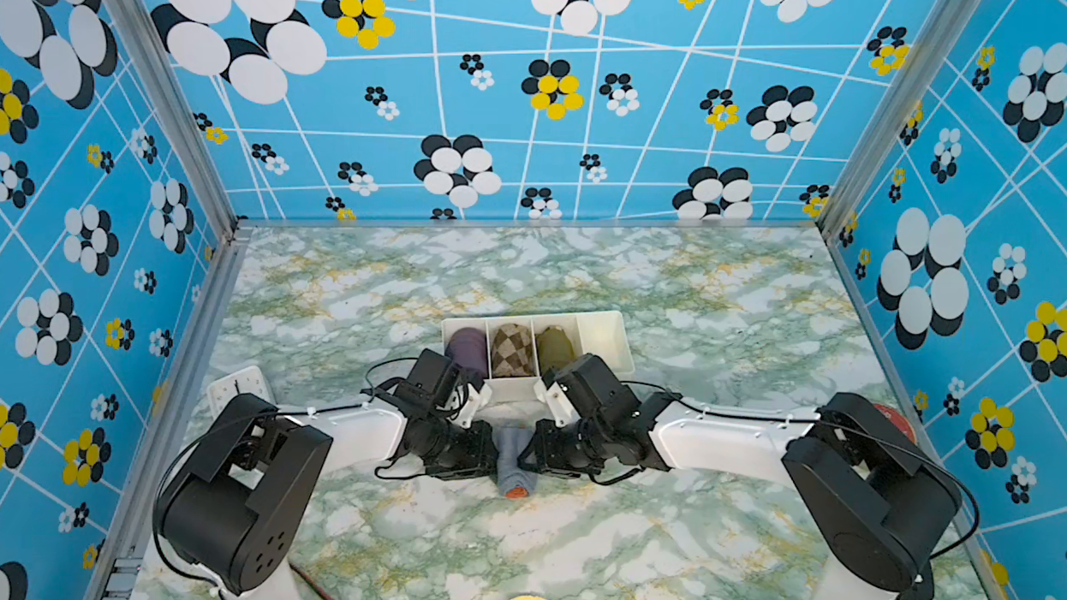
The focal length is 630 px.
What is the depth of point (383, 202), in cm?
123.5
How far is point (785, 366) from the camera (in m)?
1.022
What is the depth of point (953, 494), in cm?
49.1
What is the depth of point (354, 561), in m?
0.838
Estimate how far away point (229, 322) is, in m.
1.088
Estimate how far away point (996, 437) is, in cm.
86.4
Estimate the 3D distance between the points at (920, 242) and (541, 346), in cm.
62.3
